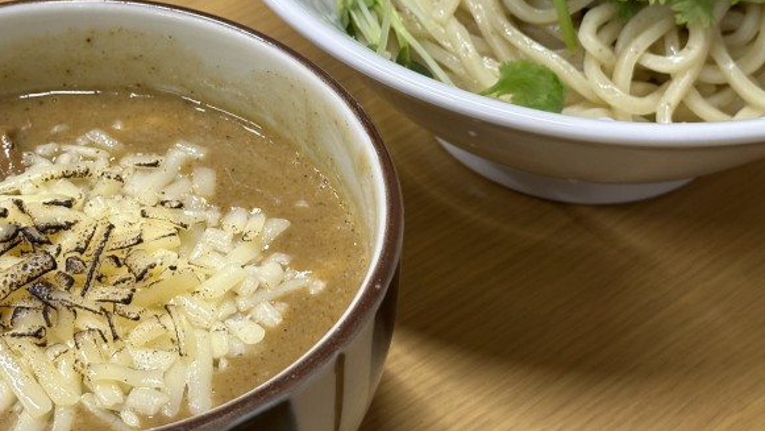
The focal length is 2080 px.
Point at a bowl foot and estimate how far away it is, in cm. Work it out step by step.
Location: (560, 185)
Opposite edges: (439, 143), (689, 182)
Size in pixels = sqrt((689 - 439)^2 + (182 - 143)^2) = 253 px
Actual size ≈ 6.0 cm
Depth = focal length * actual size / size in pixels = 2080 * 6.0 / 253 = 49.3 cm
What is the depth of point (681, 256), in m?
0.481
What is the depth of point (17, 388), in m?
0.380
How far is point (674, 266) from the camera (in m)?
0.478
